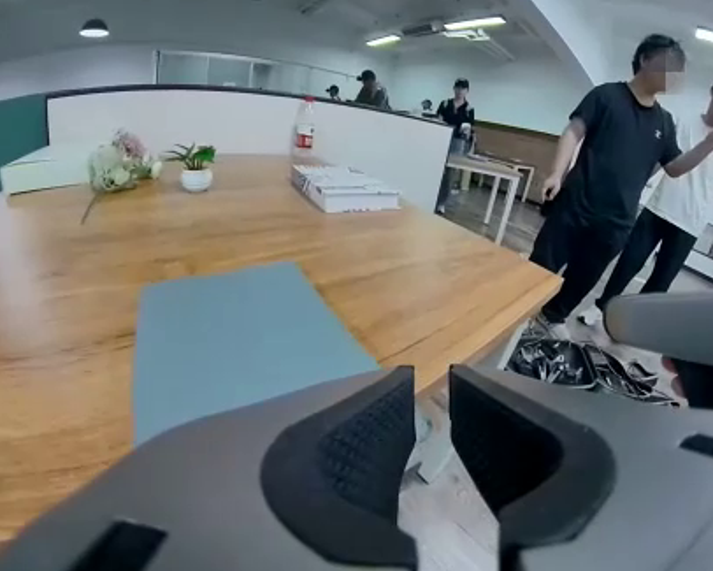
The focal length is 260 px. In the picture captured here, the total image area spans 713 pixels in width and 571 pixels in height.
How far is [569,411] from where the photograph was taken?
0.06 meters

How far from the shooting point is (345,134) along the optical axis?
99.3cm

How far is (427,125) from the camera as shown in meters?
1.14

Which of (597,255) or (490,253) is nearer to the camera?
(490,253)

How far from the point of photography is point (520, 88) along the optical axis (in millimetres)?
3218

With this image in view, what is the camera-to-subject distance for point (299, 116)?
0.88 metres

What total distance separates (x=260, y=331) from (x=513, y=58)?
5.69 m

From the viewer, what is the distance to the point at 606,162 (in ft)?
2.09

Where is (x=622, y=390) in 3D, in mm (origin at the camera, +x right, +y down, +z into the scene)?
(1127, 544, 795)

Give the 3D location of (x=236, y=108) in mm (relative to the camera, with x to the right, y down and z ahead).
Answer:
(-440, -571, 778)

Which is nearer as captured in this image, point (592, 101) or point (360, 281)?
point (360, 281)

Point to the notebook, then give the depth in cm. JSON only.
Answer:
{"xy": [232, 339], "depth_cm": 20.4}

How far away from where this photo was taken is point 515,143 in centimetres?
360.7

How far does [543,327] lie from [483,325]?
4.521 feet

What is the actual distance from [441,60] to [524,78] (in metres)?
1.93

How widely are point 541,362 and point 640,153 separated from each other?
3.225 ft

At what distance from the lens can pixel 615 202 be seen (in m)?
0.68

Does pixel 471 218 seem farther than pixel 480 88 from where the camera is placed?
No
